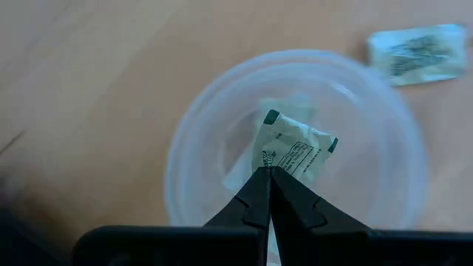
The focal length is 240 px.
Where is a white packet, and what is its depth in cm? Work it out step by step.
Location: (417, 55)
Edge pixels: (416, 28), (422, 82)
Apparent span = √((422 - 416)² + (82 - 28)²) = 54 px
Real span ≈ 3.2 cm
Depth = focal length × real span / apparent span = 240 × 3.2 / 54 = 14.2 cm
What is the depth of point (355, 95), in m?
0.139
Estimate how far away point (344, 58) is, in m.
0.137
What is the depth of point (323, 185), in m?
0.141
